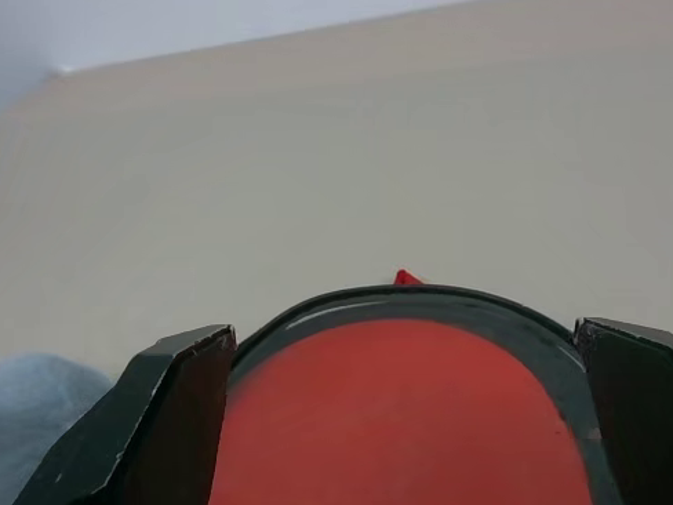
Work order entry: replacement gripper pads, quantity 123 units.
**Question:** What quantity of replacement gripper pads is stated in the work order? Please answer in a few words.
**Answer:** 123 units

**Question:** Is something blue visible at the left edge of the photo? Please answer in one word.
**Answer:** Yes

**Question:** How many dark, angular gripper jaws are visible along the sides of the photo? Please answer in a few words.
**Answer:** Two jaws

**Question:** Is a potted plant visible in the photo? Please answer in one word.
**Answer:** No

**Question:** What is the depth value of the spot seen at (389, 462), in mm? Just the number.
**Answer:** 160

